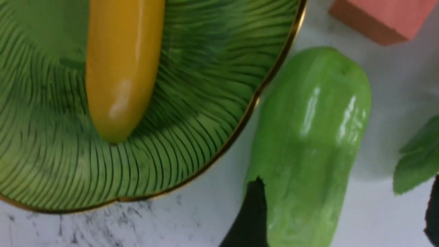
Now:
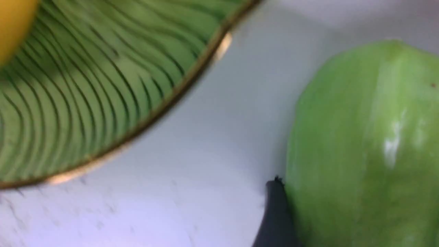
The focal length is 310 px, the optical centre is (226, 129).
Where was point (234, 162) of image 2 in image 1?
hidden
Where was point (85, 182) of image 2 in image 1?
[181, 205]
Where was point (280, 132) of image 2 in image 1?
hidden
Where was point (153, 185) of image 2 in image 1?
[225, 204]
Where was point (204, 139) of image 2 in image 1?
hidden
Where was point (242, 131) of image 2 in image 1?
hidden
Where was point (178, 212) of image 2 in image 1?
hidden
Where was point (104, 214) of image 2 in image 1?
[193, 228]
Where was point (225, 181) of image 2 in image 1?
hidden
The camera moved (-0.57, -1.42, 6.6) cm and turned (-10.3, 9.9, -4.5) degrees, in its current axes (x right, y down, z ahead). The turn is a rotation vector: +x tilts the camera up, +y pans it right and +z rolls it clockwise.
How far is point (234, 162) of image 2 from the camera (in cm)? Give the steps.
Same point in image 1: hidden, so can't triangulate
Depth by eye ≈ 13.4 cm
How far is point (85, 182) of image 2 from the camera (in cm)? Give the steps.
Same point in image 1: (181, 205)
Lens distortion: small
Corrected for the turn = (181, 205) rotated by (10.3, -9.9, 4.5) degrees = (122, 144)
Shift in y = 144 - 182 = -38 px
Pixels from centre = 144 - 129 = 15 px
Depth = (focal length × move down - pixels from centre × move ahead) / shift = (310 × (-1.42) - 15 × 6.6) / (-38) = (-440.2 - 99) / (-38) = -539.2 / (-38) = 14.2 cm
